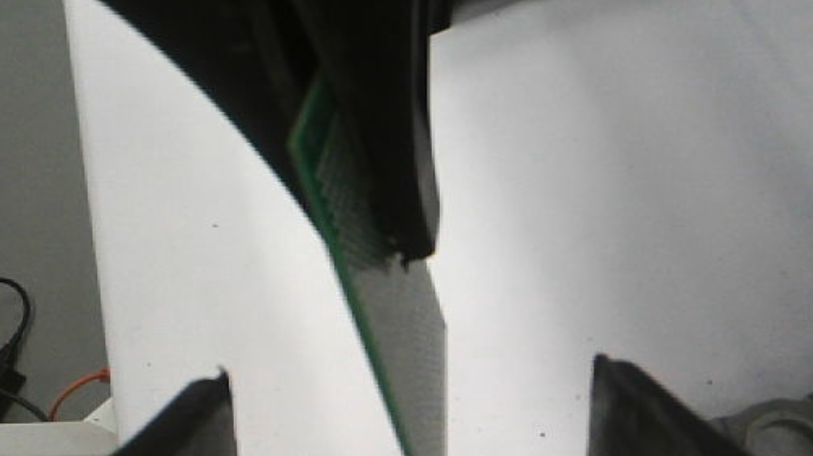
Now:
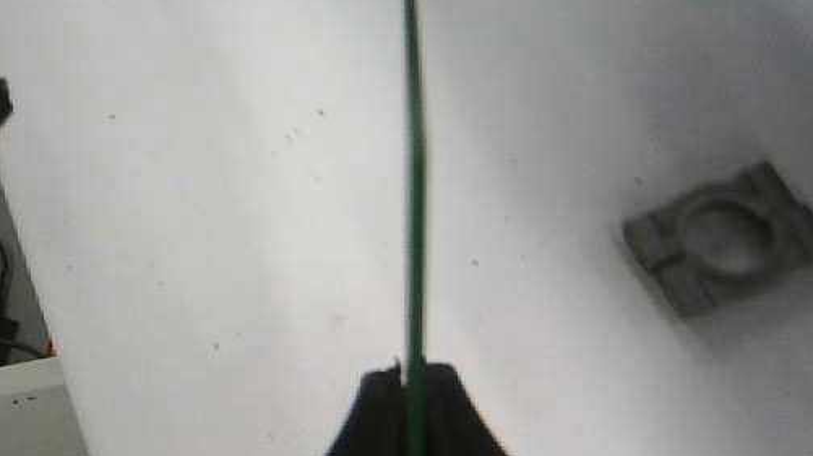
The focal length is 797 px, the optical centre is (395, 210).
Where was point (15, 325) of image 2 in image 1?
[22, 379]
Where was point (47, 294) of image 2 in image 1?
[121, 387]
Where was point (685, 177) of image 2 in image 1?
[755, 388]
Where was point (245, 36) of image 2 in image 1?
hidden
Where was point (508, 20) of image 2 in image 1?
[599, 204]
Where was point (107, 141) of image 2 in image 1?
[204, 249]
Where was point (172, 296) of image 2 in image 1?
[241, 411]
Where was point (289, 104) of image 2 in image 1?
hidden
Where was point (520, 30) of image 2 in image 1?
[609, 215]
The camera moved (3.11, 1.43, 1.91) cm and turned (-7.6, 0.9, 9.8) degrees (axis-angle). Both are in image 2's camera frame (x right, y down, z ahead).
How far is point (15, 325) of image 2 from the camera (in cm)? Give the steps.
Match in image 1: (22, 379)
Lens distortion: small
Corrected for the turn = (22, 379) rotated by (7.6, -0.9, -9.8) degrees = (41, 333)
Parallax in x = 41 - 15 = 26 px
Pixels from centre = 41 - 395 = -354 px
Depth = (focal length * move right - pixels from centre * move ahead) / parallax = (797 * 3.11 - (-354) * 1.91) / 26 = (2478.67 - (-676.14)) / 26 = 3154.81 / 26 = 121.3 cm
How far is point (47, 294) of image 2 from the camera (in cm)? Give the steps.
Match in image 1: (121, 387)
Lens distortion: small
Corrected for the turn = (121, 387) rotated by (7.6, -0.9, -9.8) degrees = (138, 324)
Parallax in x = 138 - 47 = 91 px
Pixels from centre = 138 - 395 = -257 px
Depth = (focal length * move right - pixels from centre * move ahead) / parallax = (797 * 3.11 - (-257) * 1.91) / 91 = (2478.67 - (-490.87)) / 91 = 2969.54 / 91 = 32.6 cm
